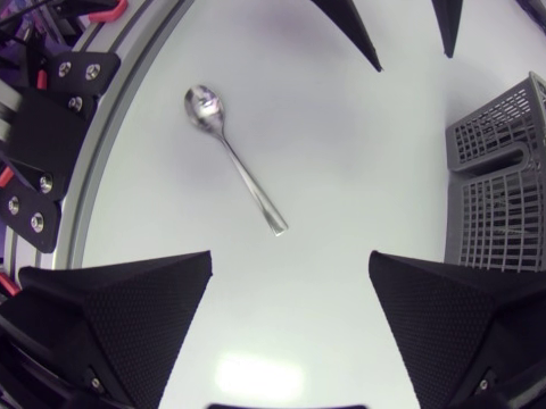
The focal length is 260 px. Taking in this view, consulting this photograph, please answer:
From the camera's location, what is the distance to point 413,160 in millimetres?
203

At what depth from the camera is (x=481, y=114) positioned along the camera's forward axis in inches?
6.18

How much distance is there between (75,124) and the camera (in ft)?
0.439

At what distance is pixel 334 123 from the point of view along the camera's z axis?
0.660 feet

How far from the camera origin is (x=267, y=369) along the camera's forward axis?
177 mm

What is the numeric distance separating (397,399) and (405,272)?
8.51 inches

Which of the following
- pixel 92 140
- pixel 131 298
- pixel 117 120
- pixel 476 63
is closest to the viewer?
pixel 131 298

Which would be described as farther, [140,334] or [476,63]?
[476,63]

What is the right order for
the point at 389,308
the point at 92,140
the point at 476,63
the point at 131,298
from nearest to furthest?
the point at 131,298 < the point at 389,308 < the point at 92,140 < the point at 476,63

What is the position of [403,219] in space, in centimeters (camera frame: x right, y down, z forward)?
(10.8, 1.4, 19.7)

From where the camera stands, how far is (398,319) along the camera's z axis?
0.247ft

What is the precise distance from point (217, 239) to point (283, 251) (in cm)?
4.9

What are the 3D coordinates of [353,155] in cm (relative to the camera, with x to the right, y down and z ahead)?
(6.4, -4.0, 19.9)

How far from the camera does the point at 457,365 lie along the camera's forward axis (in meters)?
0.042

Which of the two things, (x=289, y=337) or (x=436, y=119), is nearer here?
(x=289, y=337)

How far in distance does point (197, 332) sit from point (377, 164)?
0.648 ft

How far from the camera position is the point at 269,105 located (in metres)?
0.199

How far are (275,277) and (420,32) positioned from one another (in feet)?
1.043

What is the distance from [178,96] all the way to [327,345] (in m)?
0.238

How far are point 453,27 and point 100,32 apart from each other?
0.904 feet

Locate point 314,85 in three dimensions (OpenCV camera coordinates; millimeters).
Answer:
(35, -102, 203)

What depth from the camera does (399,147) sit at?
20.3 cm

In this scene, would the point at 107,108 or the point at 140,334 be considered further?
the point at 107,108
